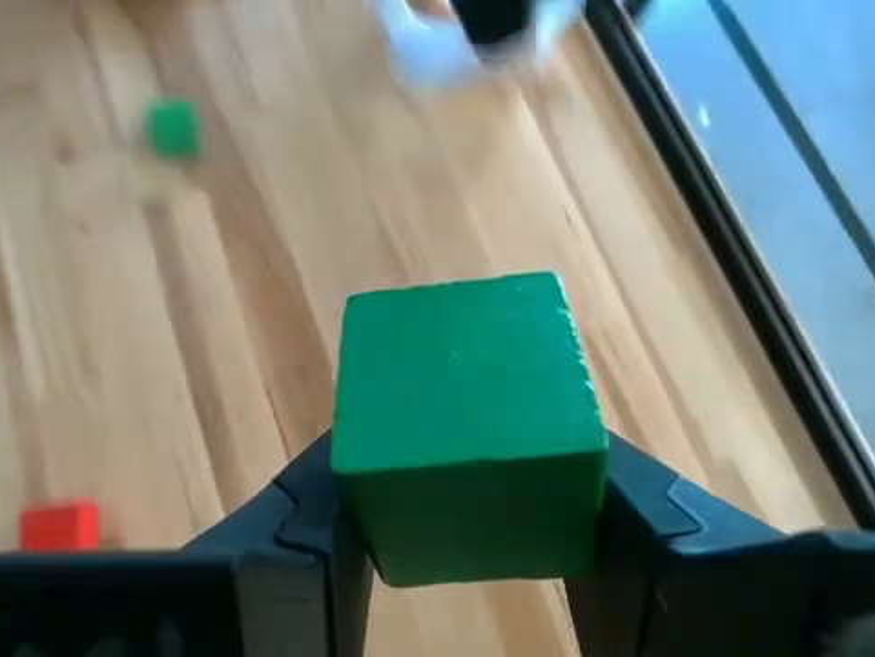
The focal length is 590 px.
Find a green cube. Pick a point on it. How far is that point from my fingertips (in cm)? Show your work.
Where the fingertips would meet: at (458, 431), depth ≈ 10.9 cm
Green cube: at (469, 429), depth ≈ 6.7 cm
Ahead = object depth − fingertip depth = 6.7 − 10.9 = -4.2 cm
Right of the fingertips ≈ -0.3 cm
Down from the fingertips ≈ -0.7 cm
Distance = √(ahead² + right² + down²) = √((-4.2)² + (-0.3)² + (-0.7)²) = 4.3 cm
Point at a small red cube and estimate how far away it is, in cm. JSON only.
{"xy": [59, 528], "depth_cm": 30.6}
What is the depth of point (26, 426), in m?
0.34
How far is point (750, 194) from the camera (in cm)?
165.3
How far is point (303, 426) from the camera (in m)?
0.38
